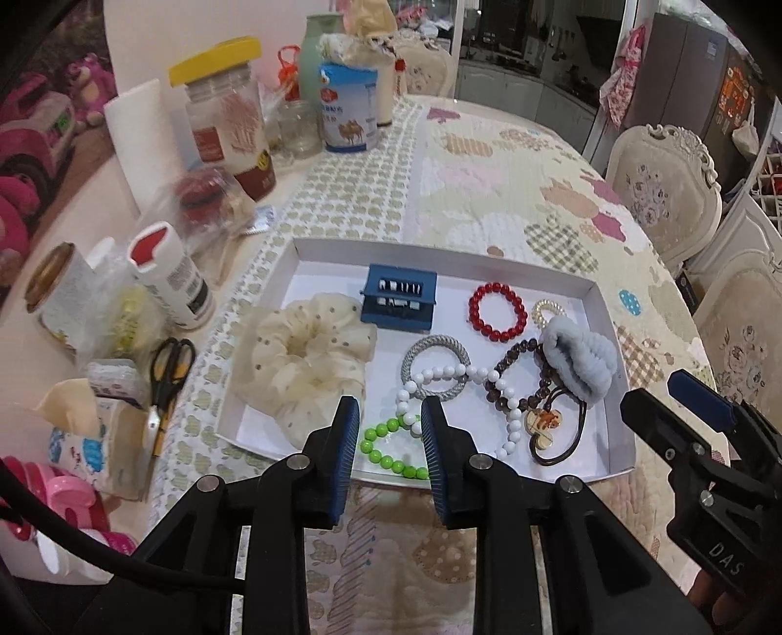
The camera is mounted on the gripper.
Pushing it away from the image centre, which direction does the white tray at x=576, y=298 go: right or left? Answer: right
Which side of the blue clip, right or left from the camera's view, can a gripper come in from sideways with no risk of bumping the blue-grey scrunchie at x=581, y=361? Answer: left
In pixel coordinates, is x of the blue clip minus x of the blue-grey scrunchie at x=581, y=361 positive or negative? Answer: negative
